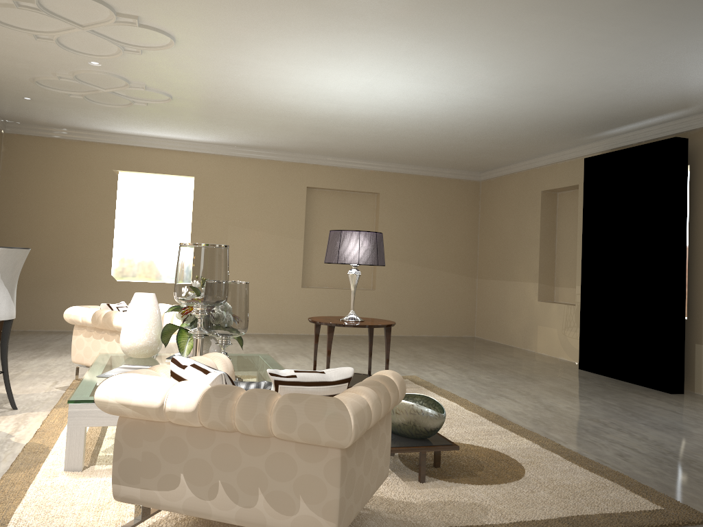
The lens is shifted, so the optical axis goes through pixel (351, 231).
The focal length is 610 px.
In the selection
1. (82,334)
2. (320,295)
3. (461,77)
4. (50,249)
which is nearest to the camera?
(82,334)

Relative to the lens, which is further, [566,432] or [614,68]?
[614,68]

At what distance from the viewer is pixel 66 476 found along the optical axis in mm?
2461

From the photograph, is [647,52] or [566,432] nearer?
[566,432]

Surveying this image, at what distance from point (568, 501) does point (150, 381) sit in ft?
5.67

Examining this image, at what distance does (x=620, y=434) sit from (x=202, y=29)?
3.57 metres

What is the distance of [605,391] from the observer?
4.98 meters

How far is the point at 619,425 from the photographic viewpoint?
3856 millimetres

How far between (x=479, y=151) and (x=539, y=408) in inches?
147

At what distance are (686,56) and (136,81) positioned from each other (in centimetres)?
411

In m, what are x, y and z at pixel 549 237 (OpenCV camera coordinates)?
(2.40, 0.08, 7.38)

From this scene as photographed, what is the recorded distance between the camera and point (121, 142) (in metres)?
7.36

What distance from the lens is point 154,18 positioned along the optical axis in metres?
3.70

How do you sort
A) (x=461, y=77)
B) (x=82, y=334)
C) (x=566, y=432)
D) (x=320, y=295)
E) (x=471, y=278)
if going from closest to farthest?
(x=566, y=432) → (x=82, y=334) → (x=461, y=77) → (x=320, y=295) → (x=471, y=278)

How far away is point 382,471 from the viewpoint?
211 cm

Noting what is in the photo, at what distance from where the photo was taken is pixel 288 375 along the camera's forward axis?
1850mm

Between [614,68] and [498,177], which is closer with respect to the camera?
[614,68]

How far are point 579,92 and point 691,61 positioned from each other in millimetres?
896

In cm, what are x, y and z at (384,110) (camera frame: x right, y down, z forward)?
(31, -111, 559)

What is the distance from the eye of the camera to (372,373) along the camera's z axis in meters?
5.28

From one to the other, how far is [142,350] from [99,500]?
1409 mm

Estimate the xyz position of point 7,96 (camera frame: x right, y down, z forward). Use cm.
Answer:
(-329, -129, 582)

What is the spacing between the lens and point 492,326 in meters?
8.25
